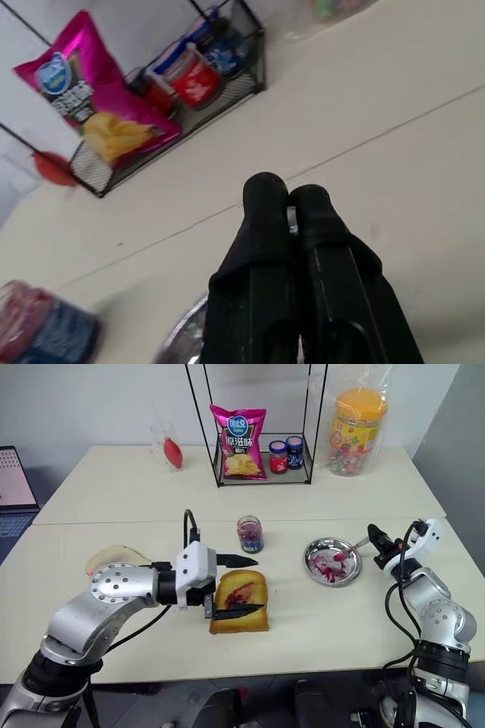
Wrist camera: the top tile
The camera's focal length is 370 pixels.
| the point at x=244, y=114 distance from viewpoint (centimeters) | 41.6 |
| est. distance the point at x=313, y=157 to the point at x=121, y=156 (centimeters) | 33.3 |
| the point at x=142, y=112 observed depth (centimeters) | 48.2 |
| the point at x=121, y=156 to the point at x=267, y=266 depth separation (centimeters) | 45.9 |
